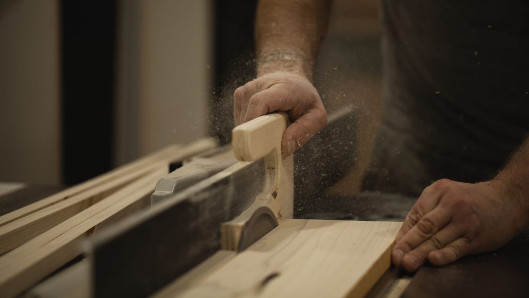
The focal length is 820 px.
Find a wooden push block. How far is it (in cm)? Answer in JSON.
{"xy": [273, 181], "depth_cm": 98.7}
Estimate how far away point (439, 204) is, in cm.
93.0
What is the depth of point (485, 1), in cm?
126.8
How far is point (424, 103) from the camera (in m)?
1.414
